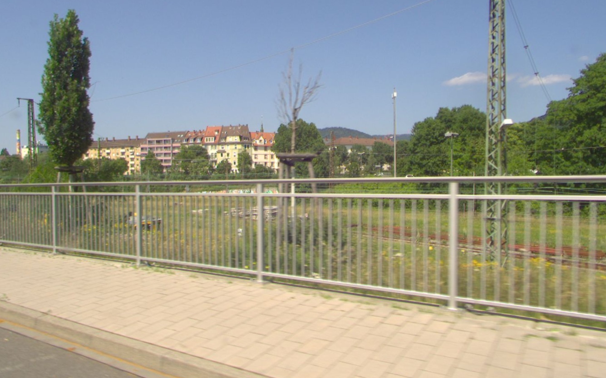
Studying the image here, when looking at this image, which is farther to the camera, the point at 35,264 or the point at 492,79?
the point at 492,79

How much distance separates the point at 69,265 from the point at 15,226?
3.06 m

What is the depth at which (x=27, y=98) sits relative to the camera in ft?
151

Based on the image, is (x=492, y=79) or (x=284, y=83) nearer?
(x=284, y=83)

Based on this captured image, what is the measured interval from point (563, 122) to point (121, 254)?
83891 mm

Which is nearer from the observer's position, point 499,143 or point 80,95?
point 80,95

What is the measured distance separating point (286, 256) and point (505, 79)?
1500cm

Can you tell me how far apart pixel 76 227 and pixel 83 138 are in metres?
2.67

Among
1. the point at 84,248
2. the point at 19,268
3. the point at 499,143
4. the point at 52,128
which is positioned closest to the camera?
the point at 19,268

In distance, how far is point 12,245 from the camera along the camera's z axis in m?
9.55

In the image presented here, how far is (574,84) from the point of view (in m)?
76.8

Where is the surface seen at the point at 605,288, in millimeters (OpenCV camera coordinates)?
(20706, 6581, 31319)

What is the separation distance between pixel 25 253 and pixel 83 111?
434cm

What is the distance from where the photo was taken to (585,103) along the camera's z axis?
6881cm

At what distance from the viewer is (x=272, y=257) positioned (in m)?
7.04

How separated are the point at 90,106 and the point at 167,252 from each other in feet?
19.8

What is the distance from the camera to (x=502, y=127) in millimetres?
17221

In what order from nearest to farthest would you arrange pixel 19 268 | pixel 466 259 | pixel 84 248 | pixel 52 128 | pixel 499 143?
pixel 19 268 < pixel 84 248 < pixel 52 128 < pixel 499 143 < pixel 466 259

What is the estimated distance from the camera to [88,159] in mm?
12820

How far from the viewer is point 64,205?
322 inches

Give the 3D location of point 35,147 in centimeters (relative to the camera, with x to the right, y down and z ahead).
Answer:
(-2885, -429, 4709)

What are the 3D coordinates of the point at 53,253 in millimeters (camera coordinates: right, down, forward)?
(-4674, 1161, 8234)

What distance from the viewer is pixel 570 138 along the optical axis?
70.6m
